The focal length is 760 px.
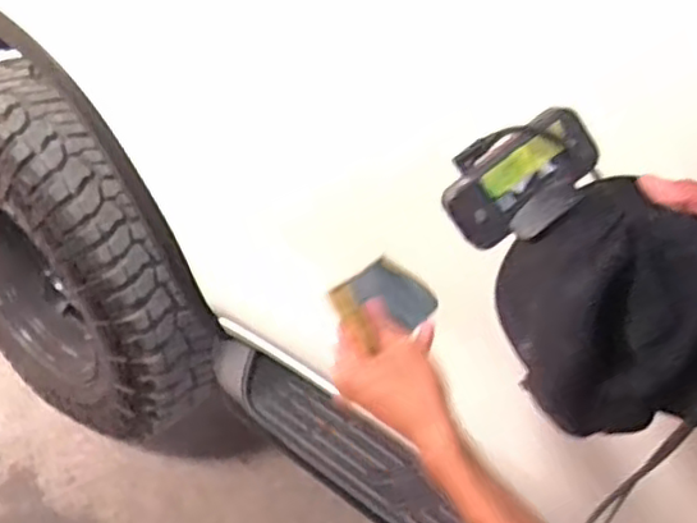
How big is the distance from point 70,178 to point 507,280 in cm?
95.7

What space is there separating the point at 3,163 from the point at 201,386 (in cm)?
50.0

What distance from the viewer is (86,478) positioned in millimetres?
1626

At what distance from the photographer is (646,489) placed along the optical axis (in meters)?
0.834

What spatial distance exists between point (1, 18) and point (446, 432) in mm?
917

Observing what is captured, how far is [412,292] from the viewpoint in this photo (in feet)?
2.102

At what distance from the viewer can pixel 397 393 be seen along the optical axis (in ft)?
1.775

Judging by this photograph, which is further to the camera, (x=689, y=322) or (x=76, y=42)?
(x=76, y=42)

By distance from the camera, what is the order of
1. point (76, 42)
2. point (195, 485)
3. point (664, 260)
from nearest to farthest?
point (664, 260) < point (76, 42) < point (195, 485)

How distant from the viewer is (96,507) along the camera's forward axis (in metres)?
1.561

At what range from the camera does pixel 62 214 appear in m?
1.259

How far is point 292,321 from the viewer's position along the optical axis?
1143 millimetres

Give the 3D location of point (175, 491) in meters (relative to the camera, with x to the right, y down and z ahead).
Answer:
(-0.366, 0.487, 1.567)

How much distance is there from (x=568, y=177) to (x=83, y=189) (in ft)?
3.128

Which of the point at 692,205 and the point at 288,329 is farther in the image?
the point at 288,329

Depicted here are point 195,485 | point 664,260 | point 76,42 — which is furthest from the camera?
point 195,485

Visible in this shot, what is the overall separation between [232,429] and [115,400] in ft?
0.810

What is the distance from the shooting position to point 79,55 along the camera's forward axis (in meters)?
1.070

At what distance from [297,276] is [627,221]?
67.9cm

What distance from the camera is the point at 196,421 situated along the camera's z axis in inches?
55.26

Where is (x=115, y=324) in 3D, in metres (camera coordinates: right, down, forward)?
(-0.405, 0.110, 1.314)

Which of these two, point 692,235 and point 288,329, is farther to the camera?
point 288,329

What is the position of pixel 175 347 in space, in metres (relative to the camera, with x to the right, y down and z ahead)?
(-0.305, 0.152, 1.335)
